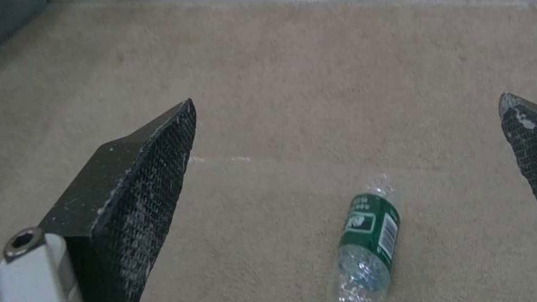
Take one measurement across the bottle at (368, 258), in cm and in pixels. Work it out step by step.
Real size ≈ 5.5 cm
Edges: (337, 253), (392, 263)
Size in the image = sqrt((392 - 337)^2 + (263 - 253)^2) = 56 px
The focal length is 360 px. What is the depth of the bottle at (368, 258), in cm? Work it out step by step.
Depth = focal length * real size / size in the image = 360 * 5.5 / 56 = 35.4 cm
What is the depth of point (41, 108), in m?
0.565
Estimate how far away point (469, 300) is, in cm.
33.9
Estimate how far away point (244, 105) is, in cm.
54.9
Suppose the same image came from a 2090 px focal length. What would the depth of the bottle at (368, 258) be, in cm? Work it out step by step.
Depth = focal length * real size / size in the image = 2090 * 5.5 / 56 = 205.3 cm
